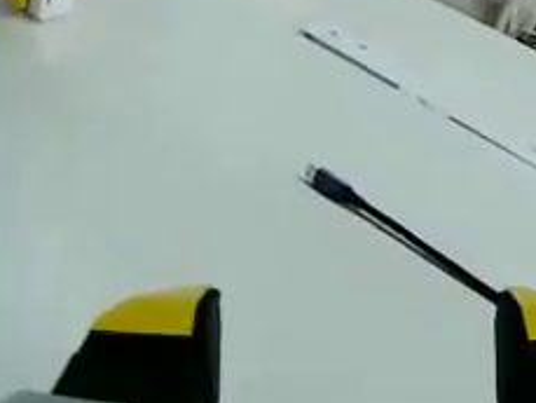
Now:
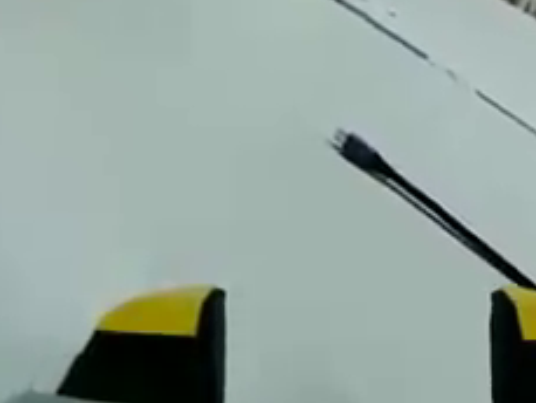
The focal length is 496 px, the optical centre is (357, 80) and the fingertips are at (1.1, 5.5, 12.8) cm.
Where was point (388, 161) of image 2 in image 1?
[359, 192]
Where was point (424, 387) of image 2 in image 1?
out of view
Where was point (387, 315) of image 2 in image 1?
[365, 339]
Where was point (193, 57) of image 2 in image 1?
[168, 103]
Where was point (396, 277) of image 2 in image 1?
[372, 303]
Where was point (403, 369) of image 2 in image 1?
[386, 390]
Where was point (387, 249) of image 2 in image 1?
[361, 277]
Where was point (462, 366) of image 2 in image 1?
[444, 386]
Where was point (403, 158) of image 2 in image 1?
[373, 188]
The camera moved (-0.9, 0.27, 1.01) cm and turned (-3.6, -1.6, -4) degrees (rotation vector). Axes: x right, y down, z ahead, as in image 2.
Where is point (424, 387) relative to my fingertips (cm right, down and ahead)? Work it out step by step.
Match in image 1: out of view, so can't triangulate
Estimated depth ≈ 14.4 cm
Right of the camera ≈ 2.3 cm
Down from the camera ≈ 10.4 cm
From the fingertips = (right, down, depth) - fingertips = (2.3, 10.4, 14.4) - (1.1, 5.5, 12.8) = (1.2, 4.9, 1.6) cm
If I closed now, would that point be between the fingertips? no
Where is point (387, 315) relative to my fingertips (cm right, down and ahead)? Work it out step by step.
Match in image 1: (365, 339)
Lens distortion: too large to triangulate
Estimated depth ≈ 17.0 cm
Right of the camera ≈ 1.1 cm
Down from the camera ≈ 8.8 cm
From the fingertips = (right, down, depth) - fingertips = (1.1, 8.8, 17.0) - (1.1, 5.5, 12.8) = (0.0, 3.3, 4.2) cm
If I closed now, would that point be between the fingertips? no
